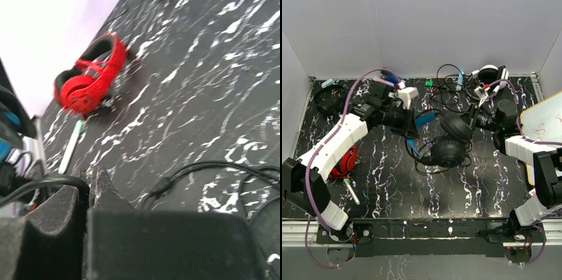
### At what distance from the camera does point (162,122) appear in inches?
16.2

### At what distance from the camera does point (56,141) appear in inches?
25.8

### At what distance from the camera does point (119,264) appear in inches?
1.2

### At what distance from the camera does point (133,257) appear in inches?
1.2

### At what distance from the camera does point (148,86) appear in inches?
18.5

### At what distance from the camera does point (226,191) appear in inches?
11.9

### How far is it from point (148,86) over to point (119,264) in inches?
17.9

